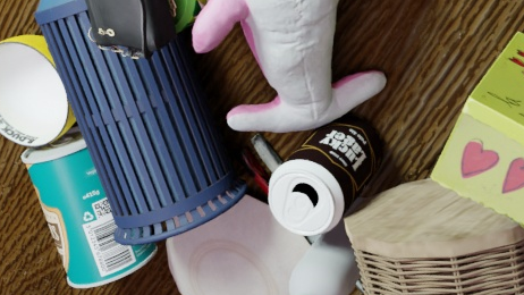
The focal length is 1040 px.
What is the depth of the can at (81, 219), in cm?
109.6
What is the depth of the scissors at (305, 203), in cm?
104.8
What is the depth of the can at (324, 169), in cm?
95.4
